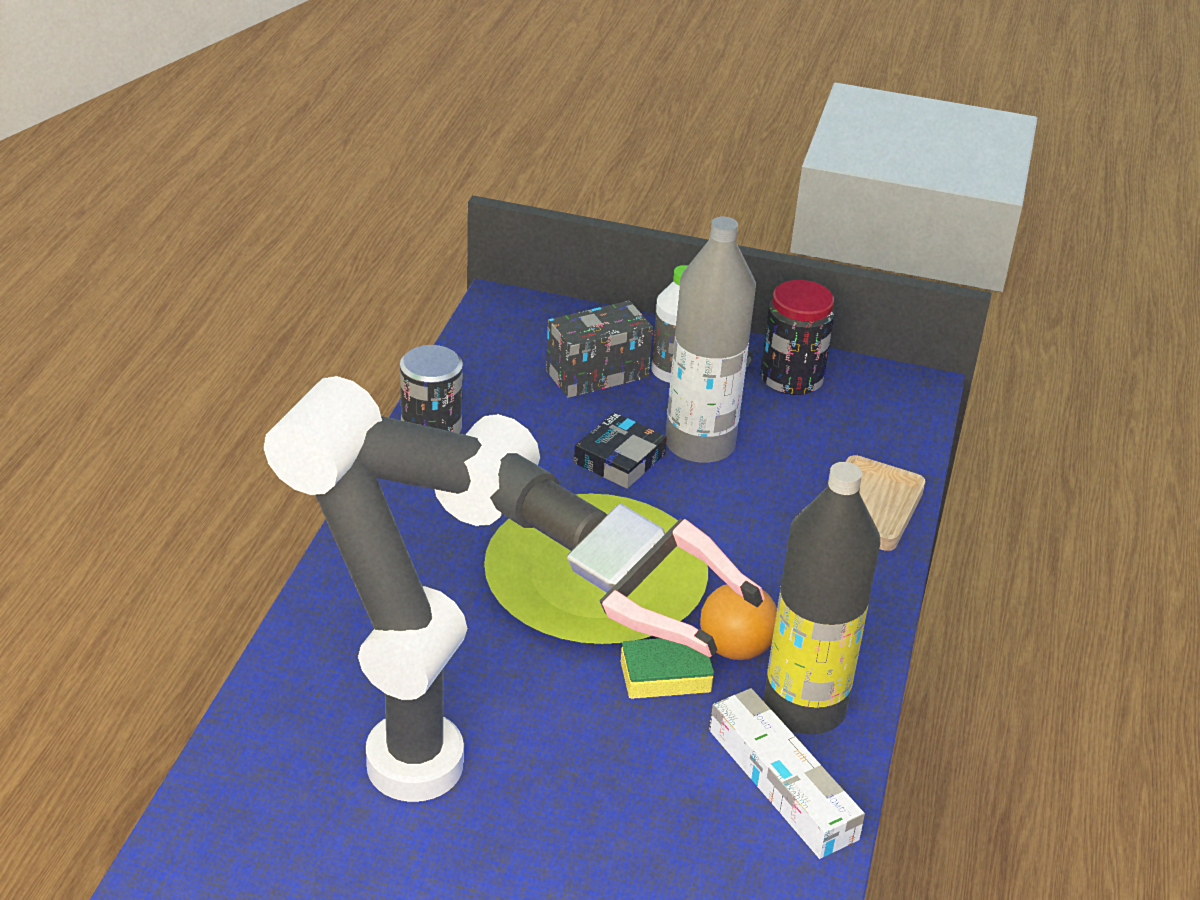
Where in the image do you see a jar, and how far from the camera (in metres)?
[797, 337], 2.244 metres

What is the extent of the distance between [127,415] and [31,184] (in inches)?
34.00

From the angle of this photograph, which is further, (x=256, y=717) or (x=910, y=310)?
(x=910, y=310)

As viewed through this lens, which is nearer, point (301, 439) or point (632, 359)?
point (301, 439)

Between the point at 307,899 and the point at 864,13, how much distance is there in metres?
3.552

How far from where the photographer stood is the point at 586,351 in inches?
88.28

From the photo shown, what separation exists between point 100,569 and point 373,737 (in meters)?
1.250

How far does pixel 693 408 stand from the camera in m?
2.139

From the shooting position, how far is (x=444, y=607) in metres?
1.668

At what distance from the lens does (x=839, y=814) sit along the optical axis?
67.21 inches

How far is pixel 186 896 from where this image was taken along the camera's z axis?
164.1 cm

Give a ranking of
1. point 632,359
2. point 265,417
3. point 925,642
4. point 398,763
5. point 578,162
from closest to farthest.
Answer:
point 398,763 < point 632,359 < point 925,642 < point 265,417 < point 578,162

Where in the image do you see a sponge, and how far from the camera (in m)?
(664, 668), 1.862 m

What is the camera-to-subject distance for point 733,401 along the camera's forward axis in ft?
7.034

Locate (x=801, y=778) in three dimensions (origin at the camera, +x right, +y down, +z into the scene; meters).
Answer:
(0.195, 0.319, 1.740)

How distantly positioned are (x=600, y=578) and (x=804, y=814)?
1.157 ft

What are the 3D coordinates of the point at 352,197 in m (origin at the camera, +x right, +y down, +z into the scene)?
(-0.526, -0.537, 3.816)

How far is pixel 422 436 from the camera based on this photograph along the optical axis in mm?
1602

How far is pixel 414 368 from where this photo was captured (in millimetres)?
2119
